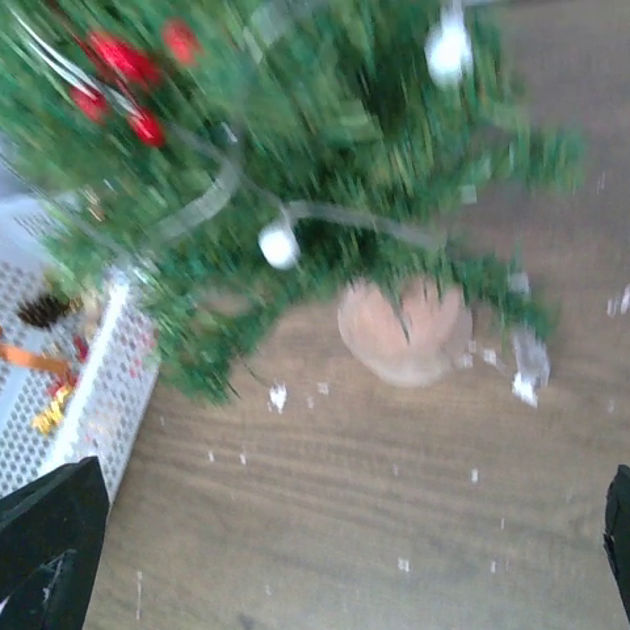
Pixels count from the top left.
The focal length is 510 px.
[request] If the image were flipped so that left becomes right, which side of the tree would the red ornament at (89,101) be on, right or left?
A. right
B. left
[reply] A
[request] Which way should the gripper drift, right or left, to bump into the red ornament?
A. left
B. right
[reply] A
